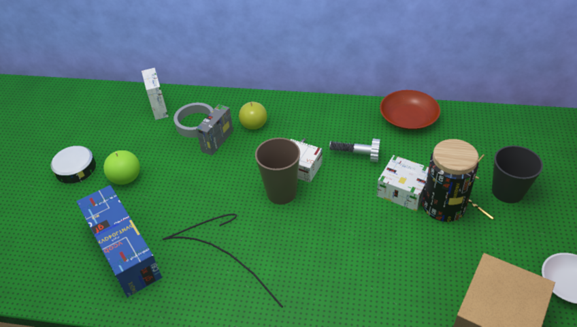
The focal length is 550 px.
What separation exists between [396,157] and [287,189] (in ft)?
0.74

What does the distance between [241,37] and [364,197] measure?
0.52 m

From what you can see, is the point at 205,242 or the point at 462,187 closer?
the point at 462,187

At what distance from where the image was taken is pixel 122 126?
1.25 m

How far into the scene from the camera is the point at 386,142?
1.17 metres

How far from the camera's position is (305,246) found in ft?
3.26

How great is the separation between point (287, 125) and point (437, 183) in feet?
1.30

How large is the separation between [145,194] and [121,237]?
174 mm

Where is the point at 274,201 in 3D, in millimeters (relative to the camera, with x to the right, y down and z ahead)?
(-27, 75, 1063)

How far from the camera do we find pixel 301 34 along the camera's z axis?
1277 millimetres

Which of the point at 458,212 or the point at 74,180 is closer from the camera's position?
the point at 458,212

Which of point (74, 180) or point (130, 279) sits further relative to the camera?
point (74, 180)

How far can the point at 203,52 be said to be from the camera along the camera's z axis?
53.59 inches

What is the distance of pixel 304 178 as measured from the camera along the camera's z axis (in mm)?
1099

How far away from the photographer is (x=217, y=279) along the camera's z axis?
956 mm

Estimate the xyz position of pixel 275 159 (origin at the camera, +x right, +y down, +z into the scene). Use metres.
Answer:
(-0.026, -0.007, 1.063)

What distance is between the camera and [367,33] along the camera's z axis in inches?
49.08
